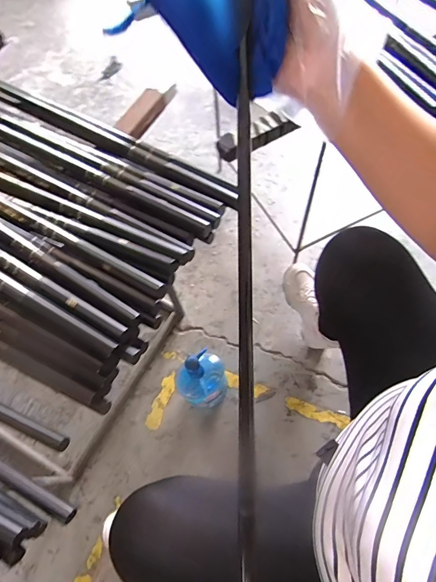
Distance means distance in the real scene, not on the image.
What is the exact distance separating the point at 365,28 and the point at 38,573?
1323 millimetres

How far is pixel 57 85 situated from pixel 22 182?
1209 mm

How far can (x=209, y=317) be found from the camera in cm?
100.9

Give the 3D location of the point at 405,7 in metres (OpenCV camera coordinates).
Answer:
(0.310, -0.448, 0.622)

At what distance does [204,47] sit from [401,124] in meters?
0.18

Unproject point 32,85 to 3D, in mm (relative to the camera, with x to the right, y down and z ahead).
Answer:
(-706, -755, 1517)

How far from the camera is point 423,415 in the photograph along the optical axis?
9.10 inches

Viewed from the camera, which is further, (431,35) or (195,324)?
(195,324)

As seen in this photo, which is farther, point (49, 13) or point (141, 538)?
point (49, 13)

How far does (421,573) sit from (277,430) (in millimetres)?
691

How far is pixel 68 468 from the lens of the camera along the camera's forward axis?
2.787 ft

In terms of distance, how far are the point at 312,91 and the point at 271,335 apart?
71.7 centimetres

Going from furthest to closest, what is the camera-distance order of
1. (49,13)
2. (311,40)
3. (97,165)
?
(49,13) > (97,165) > (311,40)

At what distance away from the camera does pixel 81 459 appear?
2.814ft

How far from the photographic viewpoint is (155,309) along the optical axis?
0.42m

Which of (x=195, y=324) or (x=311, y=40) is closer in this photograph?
(x=311, y=40)

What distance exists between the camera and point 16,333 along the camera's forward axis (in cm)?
42.7

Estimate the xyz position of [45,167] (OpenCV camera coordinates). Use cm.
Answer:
(-24.4, -16.3, 54.2)

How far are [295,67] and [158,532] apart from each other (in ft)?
1.59

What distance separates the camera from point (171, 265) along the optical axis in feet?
1.44

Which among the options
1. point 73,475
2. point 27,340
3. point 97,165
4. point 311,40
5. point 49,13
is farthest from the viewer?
point 49,13

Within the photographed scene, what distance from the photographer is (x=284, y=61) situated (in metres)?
0.32

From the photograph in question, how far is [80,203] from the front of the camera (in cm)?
50.1
